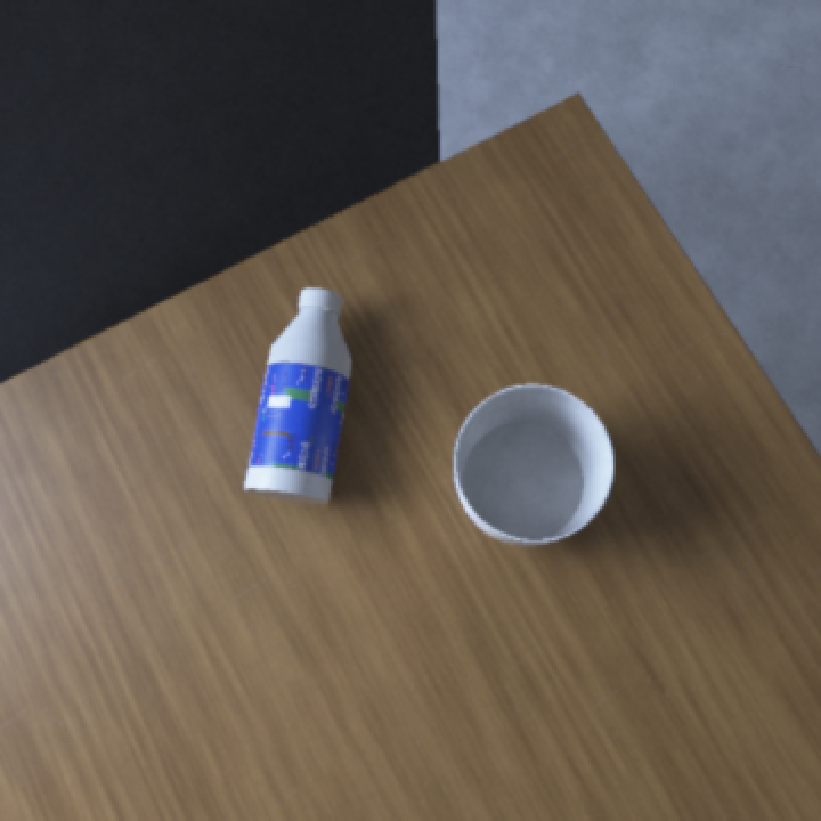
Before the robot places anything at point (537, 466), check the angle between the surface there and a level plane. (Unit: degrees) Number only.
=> 0
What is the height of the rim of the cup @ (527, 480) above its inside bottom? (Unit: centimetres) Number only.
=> 8
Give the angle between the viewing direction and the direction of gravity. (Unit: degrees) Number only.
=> 13
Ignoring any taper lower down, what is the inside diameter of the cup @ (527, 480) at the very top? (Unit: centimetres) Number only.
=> 10
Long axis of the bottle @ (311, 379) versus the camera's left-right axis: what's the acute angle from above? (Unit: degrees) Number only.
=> 82
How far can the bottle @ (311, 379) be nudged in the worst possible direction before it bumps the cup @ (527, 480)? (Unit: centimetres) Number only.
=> 8
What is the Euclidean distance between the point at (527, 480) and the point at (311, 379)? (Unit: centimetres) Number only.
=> 17
